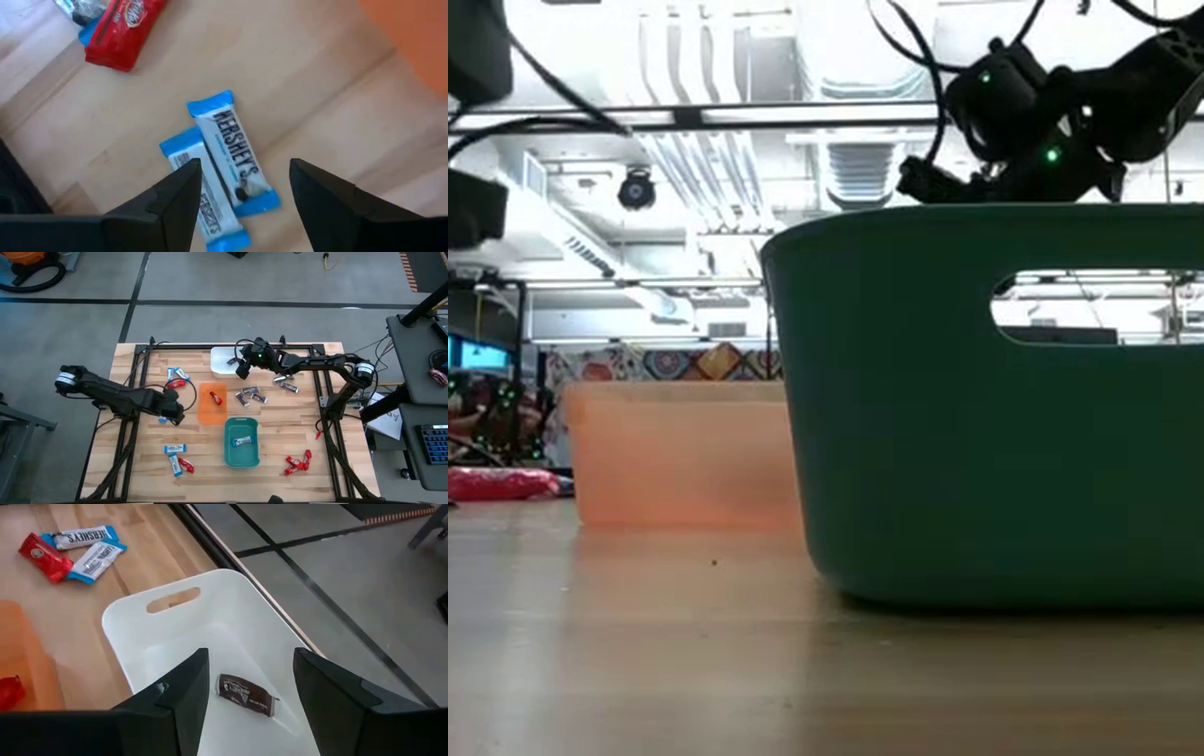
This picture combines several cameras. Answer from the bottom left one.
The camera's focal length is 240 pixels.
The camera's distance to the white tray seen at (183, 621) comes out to 0.27 metres.
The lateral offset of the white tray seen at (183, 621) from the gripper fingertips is 0.07 metres left.
